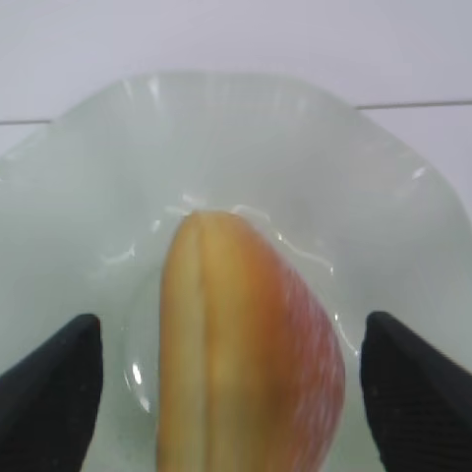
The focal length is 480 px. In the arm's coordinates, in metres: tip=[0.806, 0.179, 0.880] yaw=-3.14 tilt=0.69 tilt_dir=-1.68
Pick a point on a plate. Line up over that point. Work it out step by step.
Plate: pixel (64, 230)
Spot straight below the gripper: (207, 362)
Offset right in the picture: about -0.068 m
Offset up in the picture: about 0.057 m
Picture right, in the arm's axes = (cos(yaw), sin(yaw)) = (cos(-3.14), sin(-3.14)) = (-1.000, -0.002)
Picture up, in the arm's axes = (-sin(yaw), cos(yaw)) = (0.002, -1.000)
Move = offset right * picture right + offset up * picture up = -0.068 * (-1.000, -0.002) + 0.057 * (0.002, -1.000) = (0.068, -0.057) m
New position = tip + move = (0.806, 0.179) + (0.068, -0.057) = (0.874, 0.122) m
Distance to move = sqrt(0.068^2 + (-0.057)^2) = 0.089 m
Already lined up (within 0.02 m)? 0.089 >= 0.02, so no
